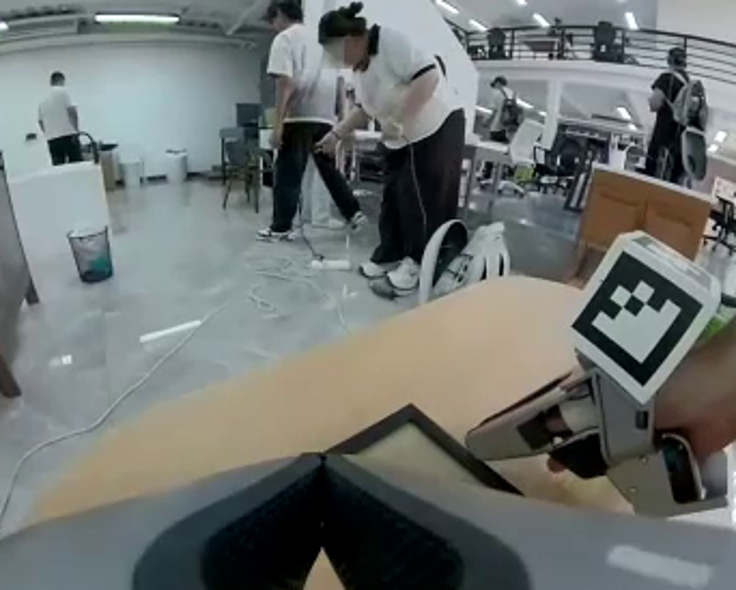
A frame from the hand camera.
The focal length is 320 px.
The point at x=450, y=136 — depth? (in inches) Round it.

56 in.

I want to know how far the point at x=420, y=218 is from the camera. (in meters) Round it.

1.56 m.

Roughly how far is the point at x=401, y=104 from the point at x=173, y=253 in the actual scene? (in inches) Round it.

62 in.

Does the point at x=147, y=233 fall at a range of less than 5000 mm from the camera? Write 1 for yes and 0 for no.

1

